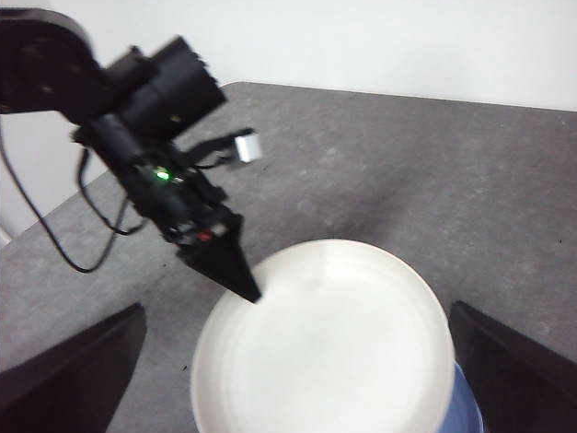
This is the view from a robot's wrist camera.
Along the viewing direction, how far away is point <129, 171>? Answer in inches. 11.7 in
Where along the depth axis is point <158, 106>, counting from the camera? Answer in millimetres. 289 mm
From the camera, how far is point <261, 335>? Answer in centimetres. 35.2 cm
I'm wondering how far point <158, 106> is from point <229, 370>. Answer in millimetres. 211 mm
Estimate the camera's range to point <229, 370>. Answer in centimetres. 33.7 cm
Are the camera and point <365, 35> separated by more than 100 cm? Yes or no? No
